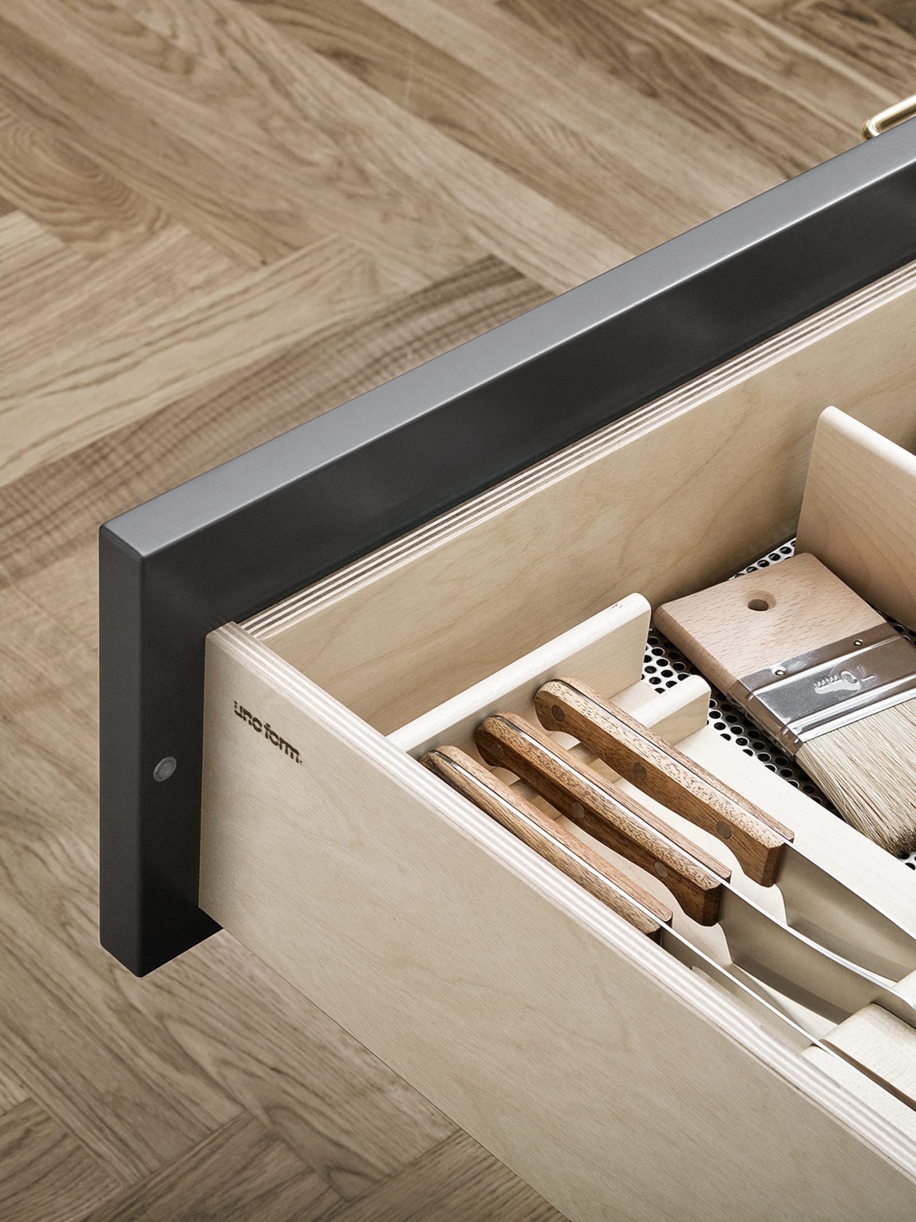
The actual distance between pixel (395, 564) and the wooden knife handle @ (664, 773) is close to 11.0 cm.
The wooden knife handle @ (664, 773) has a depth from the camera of 76.4 cm.
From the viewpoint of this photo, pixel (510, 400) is 75.4 cm away.
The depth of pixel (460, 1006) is 72.2 cm.
